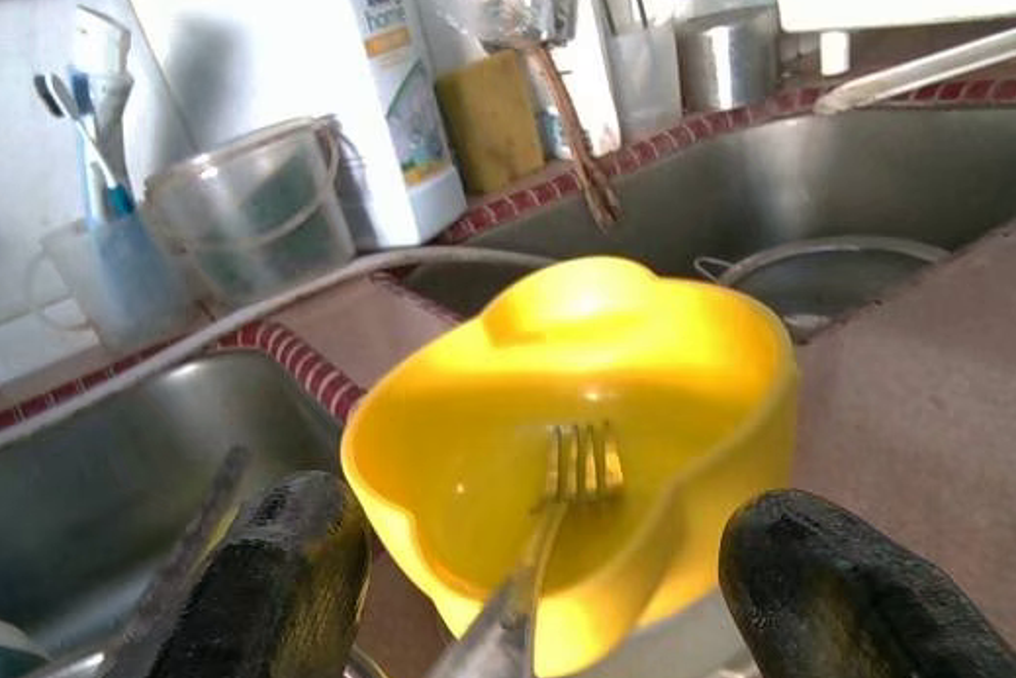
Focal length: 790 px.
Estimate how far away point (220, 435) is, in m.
0.527
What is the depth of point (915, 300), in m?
0.306
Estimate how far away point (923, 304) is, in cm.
30.2
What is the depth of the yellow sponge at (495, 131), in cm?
58.4
